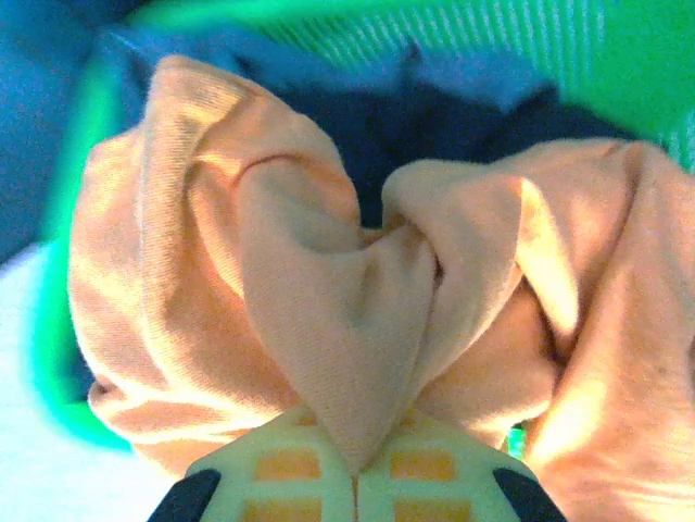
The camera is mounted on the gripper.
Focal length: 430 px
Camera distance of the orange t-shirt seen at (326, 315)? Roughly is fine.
9 cm
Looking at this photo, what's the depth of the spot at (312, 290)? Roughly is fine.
9 cm
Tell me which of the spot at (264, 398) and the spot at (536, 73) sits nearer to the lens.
the spot at (264, 398)
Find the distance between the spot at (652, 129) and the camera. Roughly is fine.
24 cm
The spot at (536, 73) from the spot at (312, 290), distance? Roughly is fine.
22 cm
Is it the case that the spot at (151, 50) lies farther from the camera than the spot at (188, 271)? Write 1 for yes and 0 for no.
1
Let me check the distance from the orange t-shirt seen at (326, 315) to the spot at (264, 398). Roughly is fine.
4 cm
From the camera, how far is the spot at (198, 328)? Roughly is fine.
11 cm
